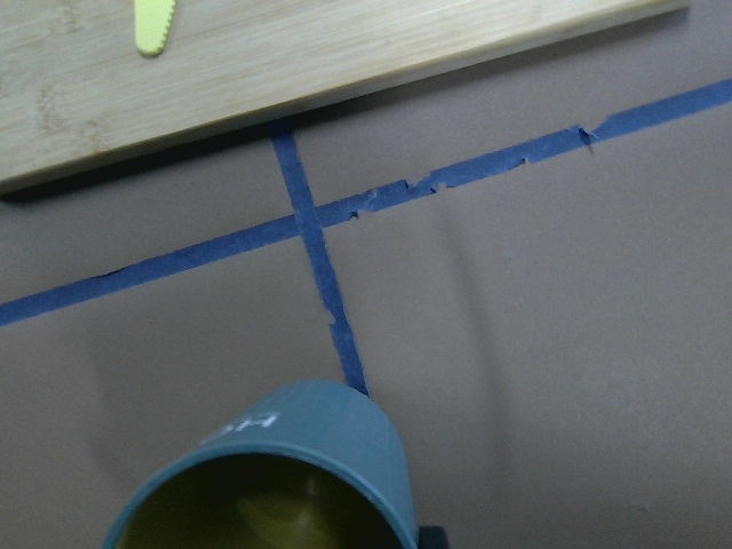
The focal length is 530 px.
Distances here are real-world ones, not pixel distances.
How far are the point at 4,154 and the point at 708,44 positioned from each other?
30.7 centimetres

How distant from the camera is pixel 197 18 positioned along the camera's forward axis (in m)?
0.222

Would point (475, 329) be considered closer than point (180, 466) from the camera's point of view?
No

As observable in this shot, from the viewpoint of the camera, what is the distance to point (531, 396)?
234 mm

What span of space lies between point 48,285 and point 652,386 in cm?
27.6

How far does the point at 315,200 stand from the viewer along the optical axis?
9.29 inches

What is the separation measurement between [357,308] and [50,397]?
0.490 feet

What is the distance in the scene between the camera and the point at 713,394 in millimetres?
229

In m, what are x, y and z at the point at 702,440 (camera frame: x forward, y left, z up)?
(0.230, -0.147, -0.073)

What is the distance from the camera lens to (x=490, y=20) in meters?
0.215

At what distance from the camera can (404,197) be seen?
0.234 metres

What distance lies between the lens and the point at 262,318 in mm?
239

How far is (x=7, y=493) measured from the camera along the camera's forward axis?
0.815ft

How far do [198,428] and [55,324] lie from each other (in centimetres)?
8.2

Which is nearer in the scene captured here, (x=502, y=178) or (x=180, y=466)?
(x=180, y=466)

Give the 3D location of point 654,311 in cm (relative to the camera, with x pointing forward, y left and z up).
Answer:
(22.9, -12.5, -1.7)

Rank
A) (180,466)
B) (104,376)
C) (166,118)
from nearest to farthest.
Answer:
1. (180,466)
2. (166,118)
3. (104,376)

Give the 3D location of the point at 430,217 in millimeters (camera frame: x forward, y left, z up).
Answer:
(233, -28, 24)

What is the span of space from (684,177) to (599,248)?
0.153 ft

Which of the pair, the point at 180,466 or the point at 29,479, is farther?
the point at 29,479

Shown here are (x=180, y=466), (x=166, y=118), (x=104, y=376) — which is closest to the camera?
(x=180, y=466)

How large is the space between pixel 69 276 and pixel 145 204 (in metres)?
0.049

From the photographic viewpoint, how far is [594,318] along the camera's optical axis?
0.758 ft
